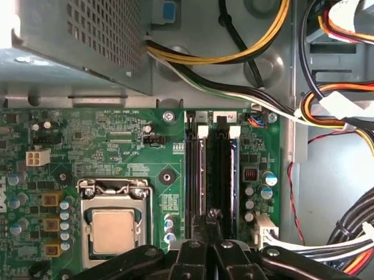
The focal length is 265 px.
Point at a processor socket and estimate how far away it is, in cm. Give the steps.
Pixel: (114, 226)
Opposite edges: (81, 223), (152, 219)
Size in pixels = √((152 − 81)² + (223 − 219)²) = 71 px
Real size ≈ 5.0 cm
Distance from the camera = focal length × real size / size in pixels = 265 × 5.0 / 71 = 18.7 cm
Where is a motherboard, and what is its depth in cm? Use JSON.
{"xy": [109, 153], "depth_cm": 18.7}
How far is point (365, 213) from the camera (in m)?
0.14
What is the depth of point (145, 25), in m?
0.17
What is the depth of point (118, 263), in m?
0.09
